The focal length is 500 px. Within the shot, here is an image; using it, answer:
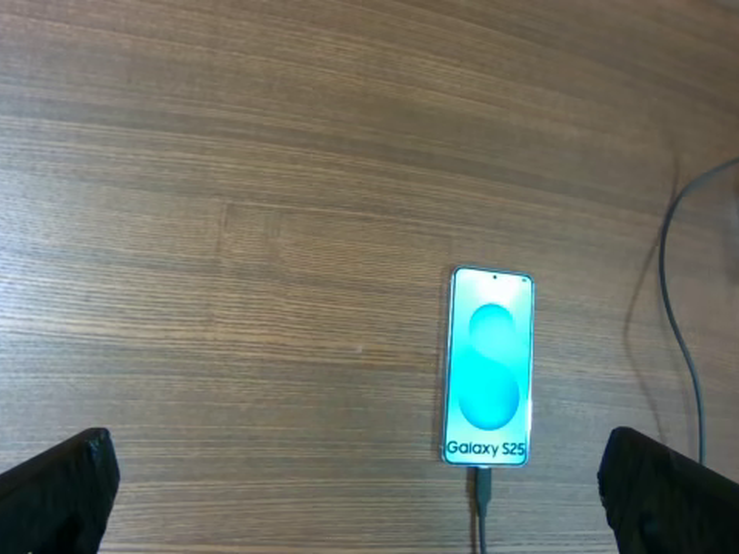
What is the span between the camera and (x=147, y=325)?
318 mm

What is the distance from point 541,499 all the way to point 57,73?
1.508 ft

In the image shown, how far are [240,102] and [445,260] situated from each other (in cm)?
19.1

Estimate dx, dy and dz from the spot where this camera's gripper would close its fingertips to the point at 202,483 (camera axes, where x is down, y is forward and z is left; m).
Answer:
(0.098, 0.221, 0.105)

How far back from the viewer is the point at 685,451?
431 mm

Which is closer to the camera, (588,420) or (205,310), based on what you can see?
(205,310)

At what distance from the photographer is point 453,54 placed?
41.4 cm

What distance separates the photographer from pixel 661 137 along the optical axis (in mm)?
470

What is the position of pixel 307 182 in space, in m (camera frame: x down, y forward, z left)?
(-0.069, 0.362, 0.045)

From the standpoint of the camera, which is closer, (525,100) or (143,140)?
(143,140)

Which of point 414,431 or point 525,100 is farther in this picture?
point 525,100

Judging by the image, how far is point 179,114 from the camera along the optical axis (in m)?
0.342

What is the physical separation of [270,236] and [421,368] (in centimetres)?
14.6

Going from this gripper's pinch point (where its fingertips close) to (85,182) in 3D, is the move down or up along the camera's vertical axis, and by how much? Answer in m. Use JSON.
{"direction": "up", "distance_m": 0.095}

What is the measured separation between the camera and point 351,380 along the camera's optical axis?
1.158 ft

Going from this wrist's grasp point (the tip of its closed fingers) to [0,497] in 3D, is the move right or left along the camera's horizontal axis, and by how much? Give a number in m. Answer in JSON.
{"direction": "left", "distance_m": 0.047}

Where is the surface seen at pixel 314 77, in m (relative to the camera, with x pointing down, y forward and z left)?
(-0.150, 0.375, 0.041)

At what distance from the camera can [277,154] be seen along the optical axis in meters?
0.359

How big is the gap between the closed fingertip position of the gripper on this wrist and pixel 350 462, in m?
0.268

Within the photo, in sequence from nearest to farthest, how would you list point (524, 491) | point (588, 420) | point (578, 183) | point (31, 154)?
point (31, 154) < point (524, 491) < point (588, 420) < point (578, 183)

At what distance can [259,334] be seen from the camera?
0.338m

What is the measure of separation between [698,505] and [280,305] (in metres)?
0.296

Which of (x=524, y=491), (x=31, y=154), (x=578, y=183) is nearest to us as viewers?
(x=31, y=154)

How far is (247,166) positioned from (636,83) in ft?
1.222

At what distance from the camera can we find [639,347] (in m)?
0.431

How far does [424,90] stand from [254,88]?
5.28 inches

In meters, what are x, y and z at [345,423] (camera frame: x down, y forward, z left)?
(0.103, 0.348, 0.017)
